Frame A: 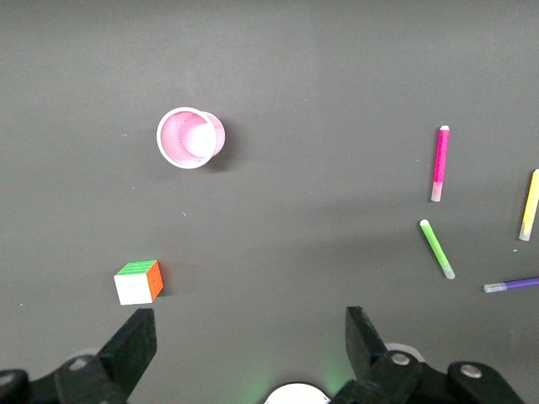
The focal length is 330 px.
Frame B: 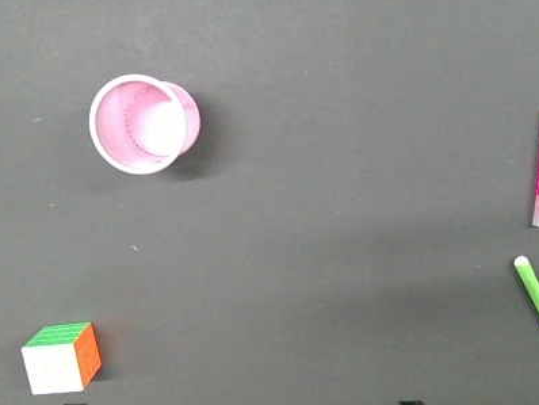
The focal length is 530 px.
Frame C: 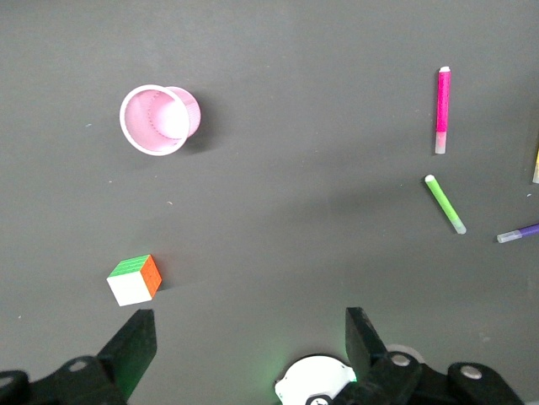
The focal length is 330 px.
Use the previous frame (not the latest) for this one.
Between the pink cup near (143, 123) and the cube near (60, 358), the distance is 28 centimetres.
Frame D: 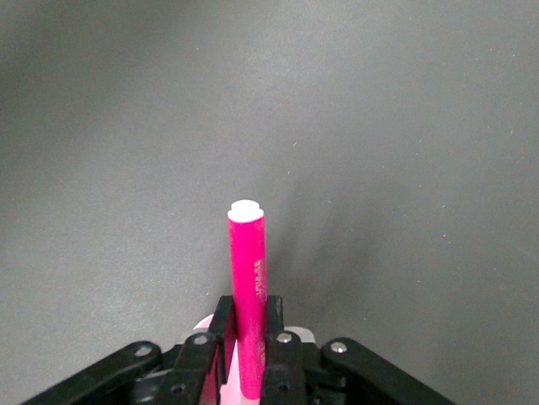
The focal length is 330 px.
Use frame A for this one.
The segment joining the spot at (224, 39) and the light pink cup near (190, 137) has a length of 17 centimetres.
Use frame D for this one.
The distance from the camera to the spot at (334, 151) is 30 centimetres.
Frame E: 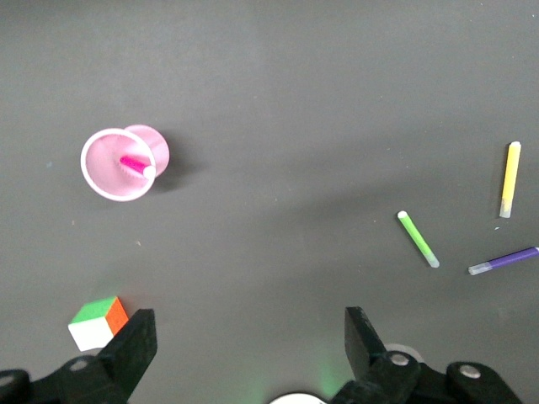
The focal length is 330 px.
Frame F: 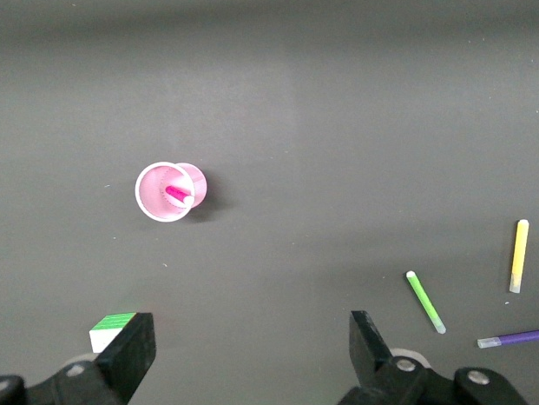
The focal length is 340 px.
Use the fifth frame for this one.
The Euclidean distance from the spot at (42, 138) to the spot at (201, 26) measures 28 centimetres.
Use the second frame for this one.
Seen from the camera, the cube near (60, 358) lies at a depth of 59 centimetres.
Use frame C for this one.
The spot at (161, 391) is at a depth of 73 centimetres.
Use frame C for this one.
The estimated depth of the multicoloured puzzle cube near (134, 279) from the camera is 56 centimetres.
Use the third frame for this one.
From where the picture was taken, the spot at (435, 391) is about 10 centimetres away.
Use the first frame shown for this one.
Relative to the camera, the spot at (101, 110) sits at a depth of 57 centimetres.
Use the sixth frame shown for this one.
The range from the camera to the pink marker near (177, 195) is 59 centimetres.
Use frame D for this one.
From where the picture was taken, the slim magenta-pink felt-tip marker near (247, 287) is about 14 centimetres away.
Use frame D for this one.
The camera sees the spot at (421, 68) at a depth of 33 centimetres.
